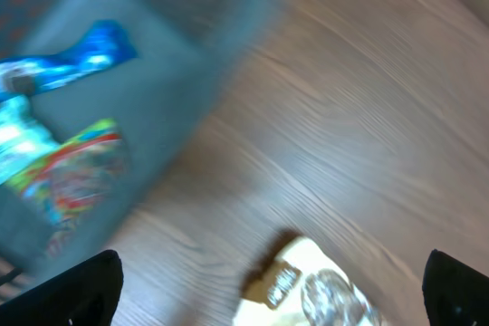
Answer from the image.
**Work out where to send the fingers, relative to themselves, to reach the snack pouch located at (24, 75).**
11.0 inches to the left, 0.6 inches up, 10.8 inches forward

**What advance is still needed to bring the fingertips level with the pale green packet located at (14, 139)?**
9.8 inches

**The distance from the gripper fingertips to the grey gridded bin located at (155, 93) is what?**
13.8 inches

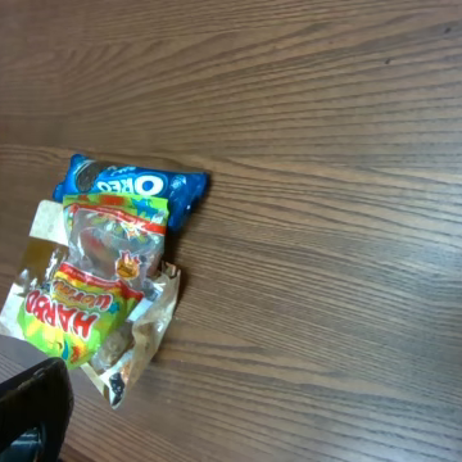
**What advance is still needed to bring the fingertips level with the snack pouch located at (95, 177)?**
13.2 inches

